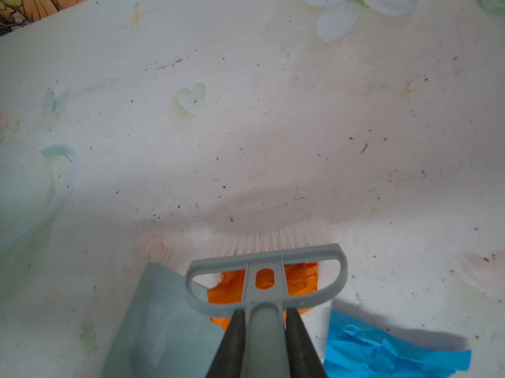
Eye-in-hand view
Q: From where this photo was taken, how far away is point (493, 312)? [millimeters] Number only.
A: 138
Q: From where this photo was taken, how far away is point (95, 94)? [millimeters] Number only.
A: 277
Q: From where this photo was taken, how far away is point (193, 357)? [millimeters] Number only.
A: 193
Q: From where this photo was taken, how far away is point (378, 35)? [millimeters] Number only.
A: 193
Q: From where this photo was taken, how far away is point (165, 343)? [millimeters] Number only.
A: 202
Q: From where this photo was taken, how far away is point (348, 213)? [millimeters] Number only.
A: 176
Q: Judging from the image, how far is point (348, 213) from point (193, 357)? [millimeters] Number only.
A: 187
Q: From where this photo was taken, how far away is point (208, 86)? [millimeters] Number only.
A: 235
